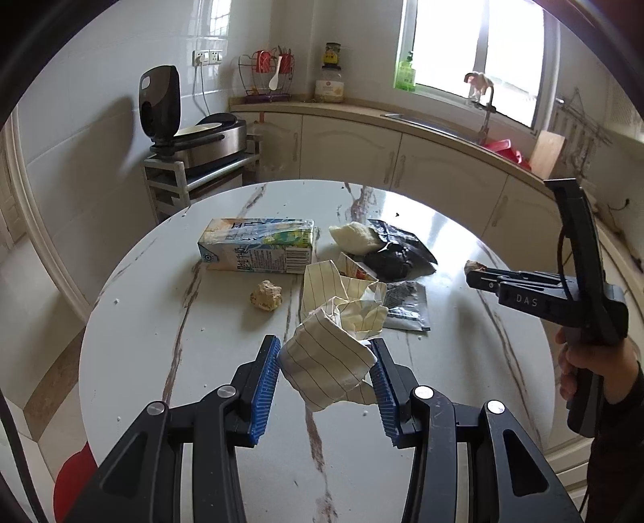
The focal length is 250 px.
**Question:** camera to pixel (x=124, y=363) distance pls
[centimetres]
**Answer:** 18.5 centimetres.

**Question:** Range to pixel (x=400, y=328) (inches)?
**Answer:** 9.6 inches.

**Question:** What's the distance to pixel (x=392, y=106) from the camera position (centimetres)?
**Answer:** 115.4 centimetres.

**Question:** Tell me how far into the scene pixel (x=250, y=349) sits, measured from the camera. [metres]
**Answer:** 0.216 metres.

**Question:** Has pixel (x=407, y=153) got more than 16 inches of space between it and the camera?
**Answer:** Yep.

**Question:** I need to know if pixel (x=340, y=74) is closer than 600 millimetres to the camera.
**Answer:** Nope.

